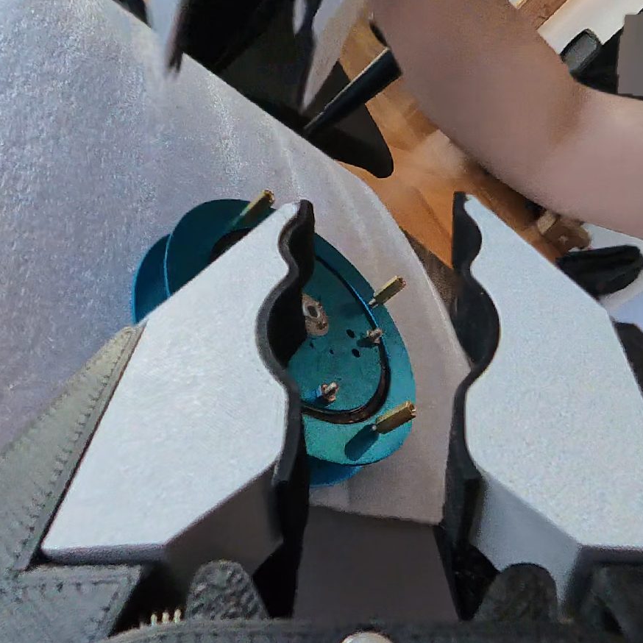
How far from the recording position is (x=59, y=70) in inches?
10.54

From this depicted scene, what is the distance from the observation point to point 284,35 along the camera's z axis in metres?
1.237

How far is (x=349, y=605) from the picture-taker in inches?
8.23

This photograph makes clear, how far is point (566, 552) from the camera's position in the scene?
6.4 centimetres

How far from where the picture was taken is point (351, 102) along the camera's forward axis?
97.6 centimetres

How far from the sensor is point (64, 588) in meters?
0.067

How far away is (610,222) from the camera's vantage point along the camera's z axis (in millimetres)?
412

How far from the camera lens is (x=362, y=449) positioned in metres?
0.212

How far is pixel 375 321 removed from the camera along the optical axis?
269mm
